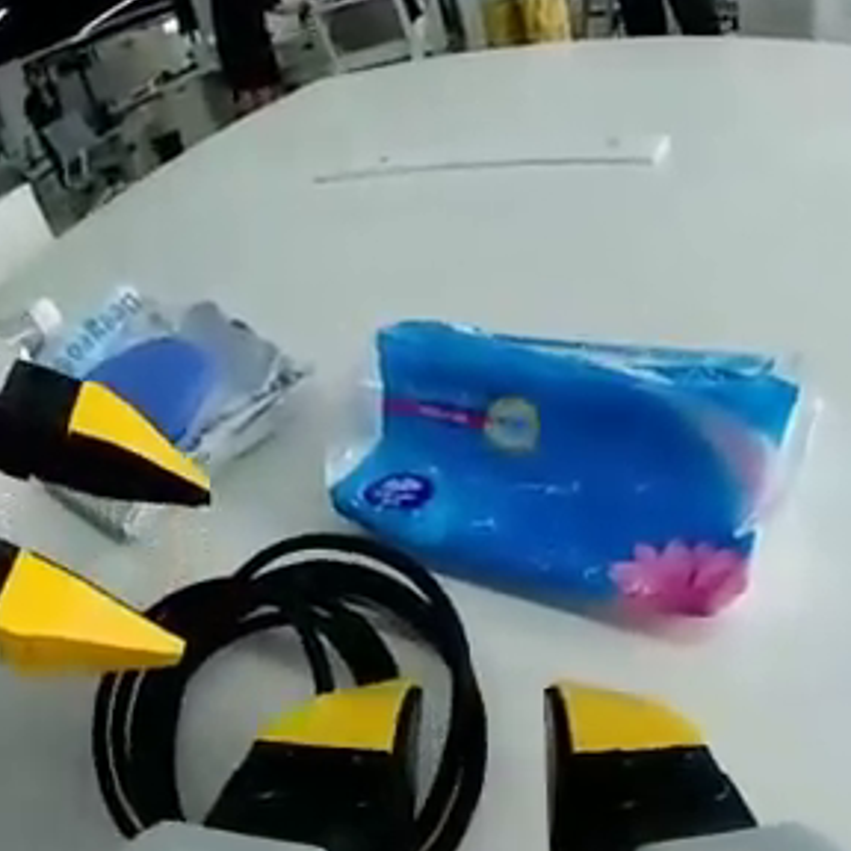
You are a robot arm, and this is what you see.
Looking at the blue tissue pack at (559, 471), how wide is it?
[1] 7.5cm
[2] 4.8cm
1
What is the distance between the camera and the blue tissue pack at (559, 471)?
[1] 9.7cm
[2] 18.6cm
2
